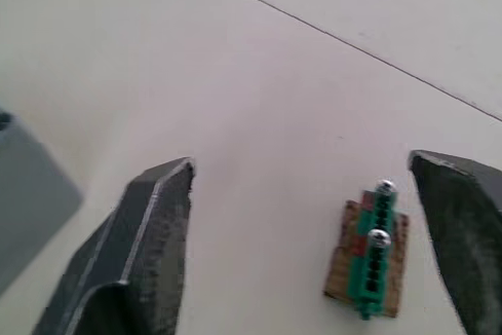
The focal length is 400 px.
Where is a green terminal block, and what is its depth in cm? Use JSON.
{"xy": [368, 282], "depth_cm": 14.8}
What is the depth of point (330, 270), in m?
0.160
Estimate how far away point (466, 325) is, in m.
0.075
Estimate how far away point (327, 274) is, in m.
0.162
